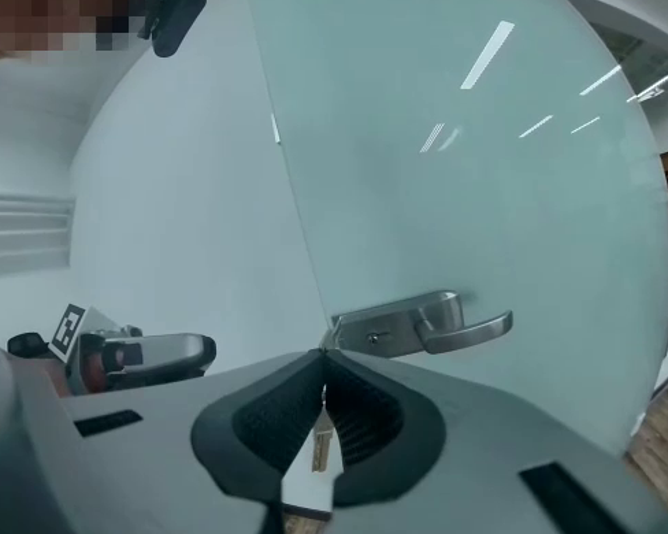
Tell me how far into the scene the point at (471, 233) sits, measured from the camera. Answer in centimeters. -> The distance from the camera to the point at (471, 233) is 27.4 centimeters.
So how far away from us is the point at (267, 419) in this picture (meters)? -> The camera sees the point at (267, 419) at a depth of 0.065 meters.
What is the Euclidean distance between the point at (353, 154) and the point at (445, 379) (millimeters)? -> The direct distance between the point at (353, 154) and the point at (445, 379) works out to 303 millimeters.
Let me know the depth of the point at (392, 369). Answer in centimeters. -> The estimated depth of the point at (392, 369) from the camera is 8.3 centimeters.
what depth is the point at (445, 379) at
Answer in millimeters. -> The point at (445, 379) has a depth from the camera of 69 millimeters.
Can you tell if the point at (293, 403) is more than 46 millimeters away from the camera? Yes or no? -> yes
